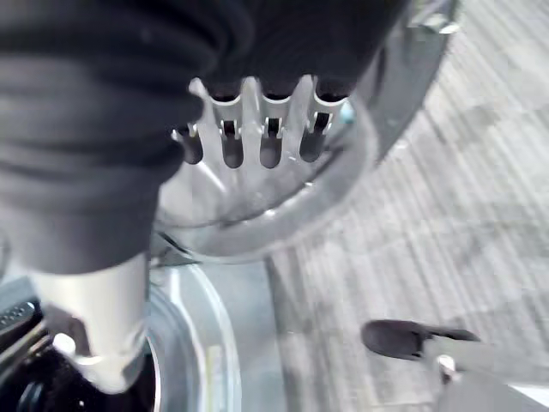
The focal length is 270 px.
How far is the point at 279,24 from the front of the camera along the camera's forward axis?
6.3 centimetres

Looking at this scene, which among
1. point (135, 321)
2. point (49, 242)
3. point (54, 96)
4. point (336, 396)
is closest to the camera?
point (54, 96)

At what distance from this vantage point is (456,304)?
22.91 inches

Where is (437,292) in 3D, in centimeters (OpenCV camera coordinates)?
(37.6, 15.8, 59.9)

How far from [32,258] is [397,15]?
115 millimetres

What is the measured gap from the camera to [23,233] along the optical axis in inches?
2.66

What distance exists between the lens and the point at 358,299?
25.61 inches

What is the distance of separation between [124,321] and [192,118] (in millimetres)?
76

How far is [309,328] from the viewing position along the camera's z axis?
67.4cm

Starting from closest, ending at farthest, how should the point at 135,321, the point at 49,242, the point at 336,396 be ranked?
1. the point at 49,242
2. the point at 135,321
3. the point at 336,396

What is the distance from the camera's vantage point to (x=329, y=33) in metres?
0.069

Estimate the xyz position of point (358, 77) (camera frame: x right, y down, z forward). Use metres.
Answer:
(0.029, -0.046, 0.087)

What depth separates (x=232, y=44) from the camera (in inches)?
2.51

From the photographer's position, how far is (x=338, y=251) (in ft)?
2.346

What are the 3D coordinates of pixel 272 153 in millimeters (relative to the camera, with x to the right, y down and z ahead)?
(3, -52, 204)

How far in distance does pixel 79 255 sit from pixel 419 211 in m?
0.746

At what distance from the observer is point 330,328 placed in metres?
0.653

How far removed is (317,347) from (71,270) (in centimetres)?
66.8

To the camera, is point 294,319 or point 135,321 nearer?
point 135,321

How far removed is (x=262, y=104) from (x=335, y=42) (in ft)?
0.328

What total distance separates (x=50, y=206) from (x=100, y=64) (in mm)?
31

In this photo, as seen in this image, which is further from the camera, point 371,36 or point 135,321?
point 135,321

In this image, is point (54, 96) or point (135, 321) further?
point (135, 321)
